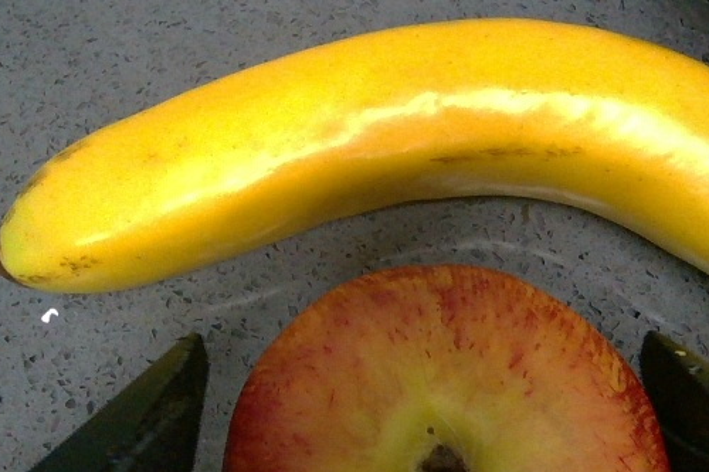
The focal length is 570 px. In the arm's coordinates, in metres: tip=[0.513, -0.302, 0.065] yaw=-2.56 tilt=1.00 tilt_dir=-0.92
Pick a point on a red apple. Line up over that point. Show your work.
Red apple: at (448, 430)
Going straight down, the gripper lands at: (412, 342)
Error right in the picture ~ 0.004 m
Error up in the picture ~ -0.018 m
Picture right, in the arm's axes = (cos(yaw), sin(yaw)) = (cos(-2.56), sin(-2.56)) = (-0.836, -0.549)
Picture up, in the arm's axes = (-sin(yaw), cos(yaw)) = (0.549, -0.836)
Move = error right * picture right + error up * picture up = 0.004 * (-0.836, -0.549) + (-0.018) * (0.549, -0.836) = (-0.013, 0.013) m
New position = tip + move = (0.513, -0.302) + (-0.013, 0.013) = (0.500, -0.289) m
Distance to move = sqrt((-0.013)**2 + 0.013**2) = 0.018 m
Already lined up (within 0.02 m)? 0.018 < 0.02, so yes
